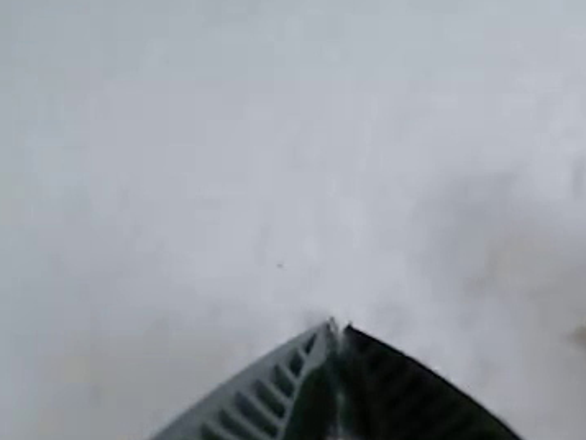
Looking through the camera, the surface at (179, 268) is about 0.246 meters away.
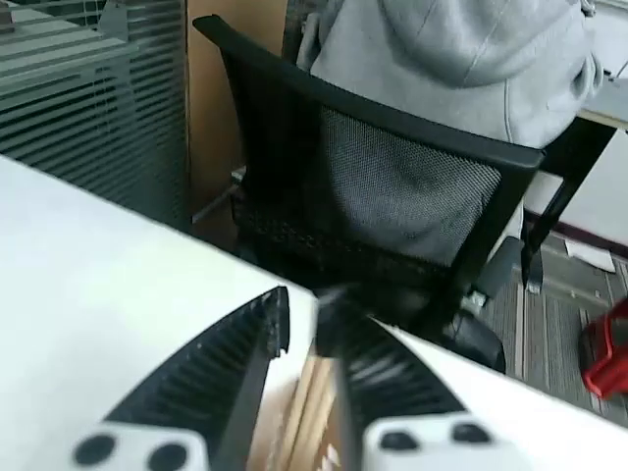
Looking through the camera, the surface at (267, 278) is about 0.498 meters away.
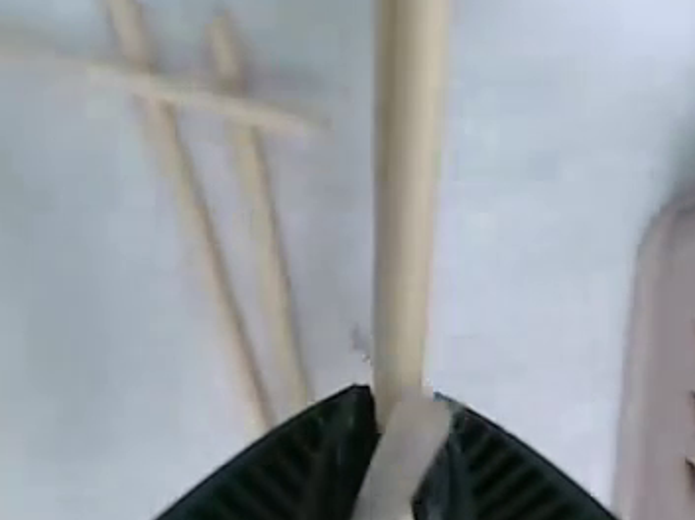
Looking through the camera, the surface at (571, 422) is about 0.218 meters away.
